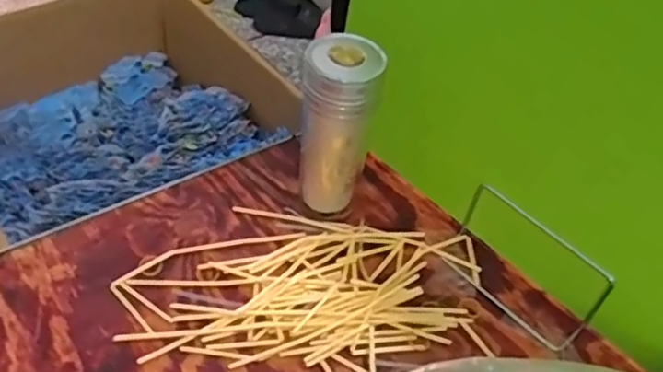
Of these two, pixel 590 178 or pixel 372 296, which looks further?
pixel 590 178

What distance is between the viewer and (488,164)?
2.514 feet

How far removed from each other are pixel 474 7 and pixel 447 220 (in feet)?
0.79

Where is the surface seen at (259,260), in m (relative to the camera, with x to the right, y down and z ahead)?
(-0.069, 0.071, 0.616)

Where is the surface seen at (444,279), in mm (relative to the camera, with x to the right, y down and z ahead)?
(109, 90, 626)

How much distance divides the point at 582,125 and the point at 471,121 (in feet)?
0.40

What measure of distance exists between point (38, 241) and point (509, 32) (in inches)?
21.22

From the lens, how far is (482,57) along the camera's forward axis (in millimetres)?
740

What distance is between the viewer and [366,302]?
58.7 centimetres

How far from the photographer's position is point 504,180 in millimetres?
762

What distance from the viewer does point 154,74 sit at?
1.17 m

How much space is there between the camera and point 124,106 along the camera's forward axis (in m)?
1.13

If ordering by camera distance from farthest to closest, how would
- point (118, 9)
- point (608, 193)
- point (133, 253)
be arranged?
point (118, 9) → point (608, 193) → point (133, 253)

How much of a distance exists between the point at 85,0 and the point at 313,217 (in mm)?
642

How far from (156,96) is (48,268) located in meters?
0.61

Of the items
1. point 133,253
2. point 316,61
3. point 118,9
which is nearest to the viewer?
point 316,61

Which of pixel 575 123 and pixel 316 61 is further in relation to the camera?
pixel 575 123

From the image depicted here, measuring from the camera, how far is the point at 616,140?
0.71m

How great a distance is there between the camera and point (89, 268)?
0.60 metres

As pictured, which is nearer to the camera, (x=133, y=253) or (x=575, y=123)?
(x=133, y=253)

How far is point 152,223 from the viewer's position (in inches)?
25.27

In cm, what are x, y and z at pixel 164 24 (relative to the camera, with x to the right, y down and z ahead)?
(-29.6, -28.6, 114.6)

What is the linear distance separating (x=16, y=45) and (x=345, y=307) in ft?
2.47
